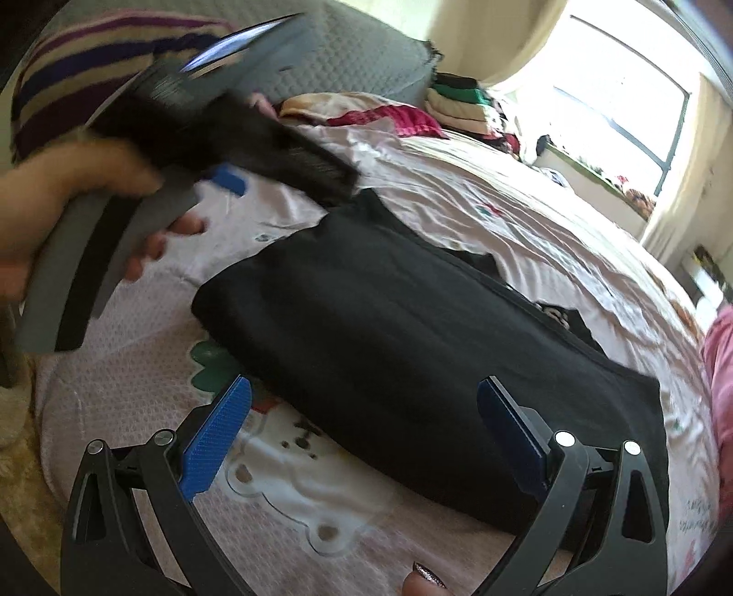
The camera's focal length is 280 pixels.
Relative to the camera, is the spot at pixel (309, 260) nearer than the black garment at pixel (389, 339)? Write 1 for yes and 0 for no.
0
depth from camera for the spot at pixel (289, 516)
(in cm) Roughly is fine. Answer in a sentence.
The estimated depth of the spot at pixel (289, 516) from the camera is 9 centimeters.
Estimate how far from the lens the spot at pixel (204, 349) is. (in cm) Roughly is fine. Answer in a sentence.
Relative to the camera, the spot at pixel (204, 349) sits at a depth of 14 centimeters.
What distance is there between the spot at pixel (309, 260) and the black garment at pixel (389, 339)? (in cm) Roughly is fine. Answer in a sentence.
The spot at pixel (309, 260) and the black garment at pixel (389, 339) sit about 8 centimeters from each other.
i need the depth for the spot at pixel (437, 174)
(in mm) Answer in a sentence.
The spot at pixel (437, 174) is at a depth of 531 millimeters.
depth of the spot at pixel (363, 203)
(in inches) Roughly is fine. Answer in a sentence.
Measured from the camera, the spot at pixel (363, 203) is 11 inches away.
